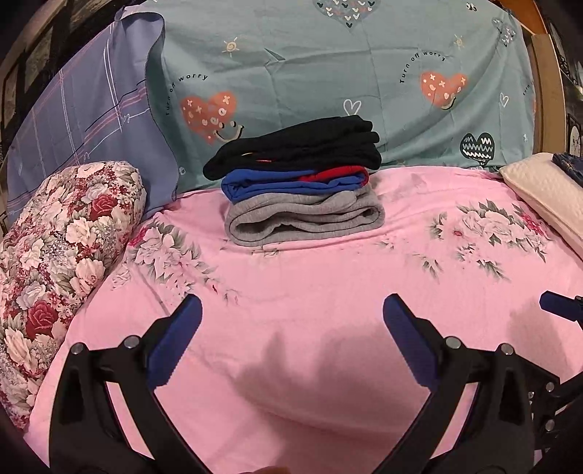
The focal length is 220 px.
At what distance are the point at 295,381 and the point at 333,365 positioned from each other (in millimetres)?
38

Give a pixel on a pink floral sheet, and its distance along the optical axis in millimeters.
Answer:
(328, 292), 259 millimeters

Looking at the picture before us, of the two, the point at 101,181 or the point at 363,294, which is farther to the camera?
the point at 101,181

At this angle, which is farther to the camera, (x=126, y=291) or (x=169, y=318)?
(x=126, y=291)

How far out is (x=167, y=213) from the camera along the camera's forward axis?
0.461 m

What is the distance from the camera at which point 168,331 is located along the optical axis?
2.96 inches

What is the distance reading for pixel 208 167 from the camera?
1.018 ft

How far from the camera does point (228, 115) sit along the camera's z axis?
0.455m

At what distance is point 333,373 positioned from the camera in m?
0.176

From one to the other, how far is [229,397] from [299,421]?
69 mm

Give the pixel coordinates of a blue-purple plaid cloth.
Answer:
(91,117)

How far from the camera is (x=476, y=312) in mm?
184

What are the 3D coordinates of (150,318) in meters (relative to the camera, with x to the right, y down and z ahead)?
(-0.194, 0.118, 0.250)

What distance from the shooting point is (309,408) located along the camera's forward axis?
0.149 m

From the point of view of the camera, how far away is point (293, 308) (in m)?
0.248

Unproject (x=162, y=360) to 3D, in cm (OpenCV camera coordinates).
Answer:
(-4.9, 4.8, 6.5)

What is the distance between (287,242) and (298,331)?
0.141 meters

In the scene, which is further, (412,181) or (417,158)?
(417,158)

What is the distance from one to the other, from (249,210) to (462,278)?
12.13 inches
